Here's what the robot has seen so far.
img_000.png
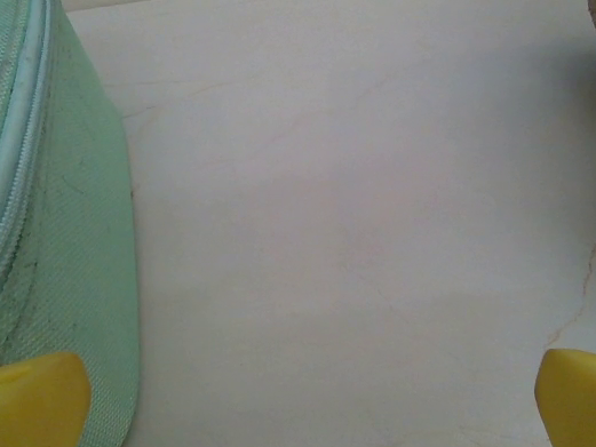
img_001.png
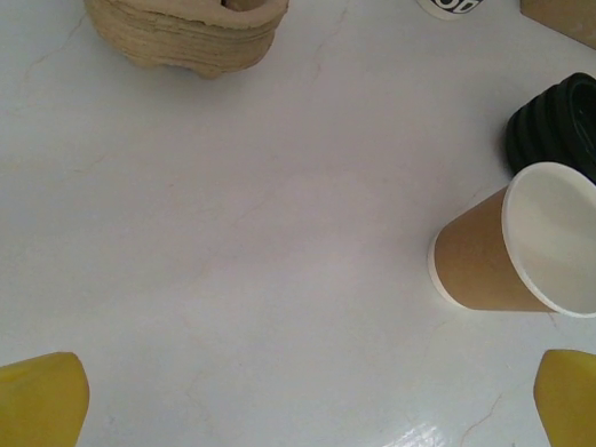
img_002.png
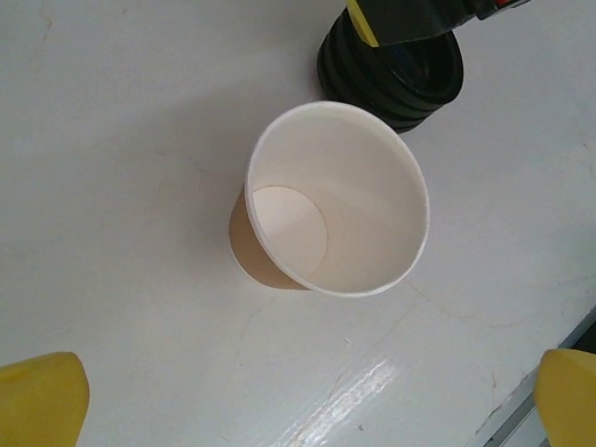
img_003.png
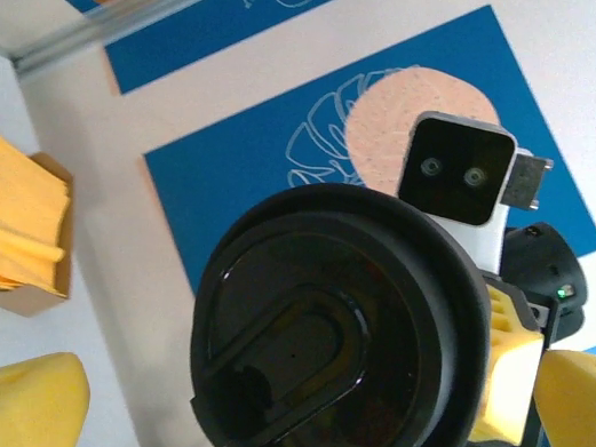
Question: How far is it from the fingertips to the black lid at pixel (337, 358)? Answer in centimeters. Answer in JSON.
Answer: {"value_cm": 1.6}

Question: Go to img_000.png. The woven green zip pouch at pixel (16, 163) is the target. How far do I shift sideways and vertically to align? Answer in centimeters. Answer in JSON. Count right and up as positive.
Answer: {"right_cm": -7.3, "up_cm": 3.4}

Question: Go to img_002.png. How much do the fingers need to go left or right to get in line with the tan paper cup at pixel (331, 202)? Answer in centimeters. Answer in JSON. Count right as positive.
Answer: {"right_cm": 1.4}

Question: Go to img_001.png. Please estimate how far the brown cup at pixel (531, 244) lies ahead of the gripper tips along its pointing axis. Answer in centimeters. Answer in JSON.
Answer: {"value_cm": 19.8}

